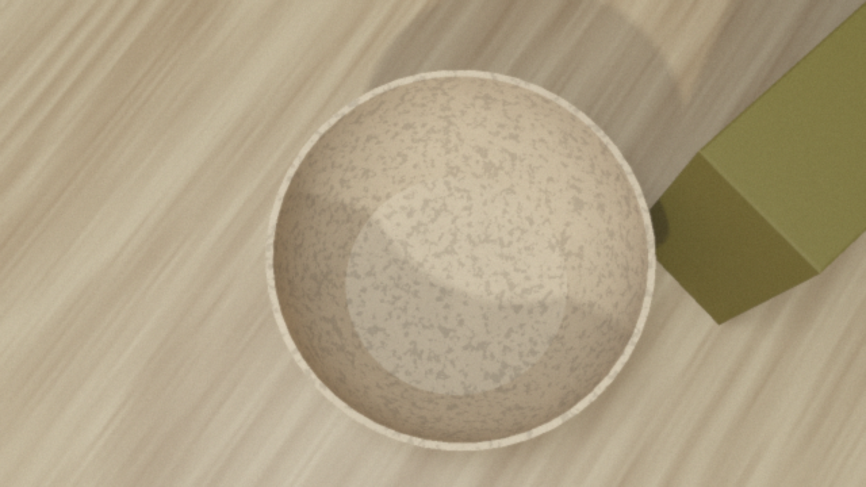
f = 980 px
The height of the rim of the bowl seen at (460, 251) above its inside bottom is 5.3cm.
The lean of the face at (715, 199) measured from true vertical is 0 deg.
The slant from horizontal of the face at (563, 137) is 78 deg.
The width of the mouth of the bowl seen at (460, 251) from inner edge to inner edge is 11.9cm.
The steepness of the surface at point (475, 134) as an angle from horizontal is 66 deg.
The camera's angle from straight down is 13 deg.
